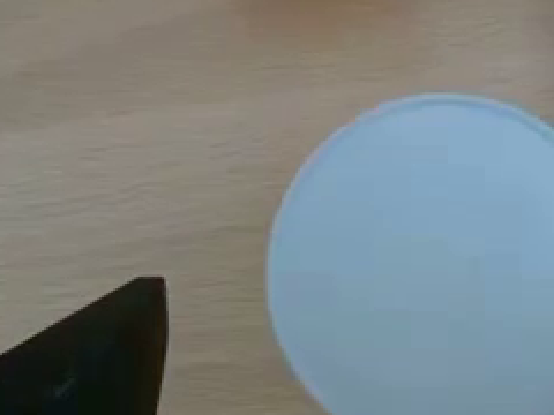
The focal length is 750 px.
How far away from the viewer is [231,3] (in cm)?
15.7

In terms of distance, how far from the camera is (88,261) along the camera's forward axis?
15.9 cm

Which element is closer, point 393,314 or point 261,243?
point 393,314

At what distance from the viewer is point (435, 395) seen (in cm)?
9.0

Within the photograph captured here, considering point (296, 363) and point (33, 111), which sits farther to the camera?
point (33, 111)

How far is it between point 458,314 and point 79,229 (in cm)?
9.5

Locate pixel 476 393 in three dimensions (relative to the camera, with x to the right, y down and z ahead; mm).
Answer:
(24, 22, 89)

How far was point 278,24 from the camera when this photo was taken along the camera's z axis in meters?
0.157

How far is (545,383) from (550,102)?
82mm

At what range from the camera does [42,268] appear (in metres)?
0.160

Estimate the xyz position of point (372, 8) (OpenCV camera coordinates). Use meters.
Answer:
(0.020, -0.042, 0.156)

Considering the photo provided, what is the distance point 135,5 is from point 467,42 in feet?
0.233

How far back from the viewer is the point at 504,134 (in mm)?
88

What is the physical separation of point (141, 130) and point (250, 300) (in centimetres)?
4.3

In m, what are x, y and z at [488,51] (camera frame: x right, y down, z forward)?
(0.045, -0.033, 0.154)

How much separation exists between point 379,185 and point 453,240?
1.1cm

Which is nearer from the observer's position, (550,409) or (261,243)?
(550,409)

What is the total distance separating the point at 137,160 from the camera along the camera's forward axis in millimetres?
159

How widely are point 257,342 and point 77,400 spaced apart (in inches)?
3.28

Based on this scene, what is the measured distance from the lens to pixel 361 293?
3.56 inches

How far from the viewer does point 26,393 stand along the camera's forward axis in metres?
0.070
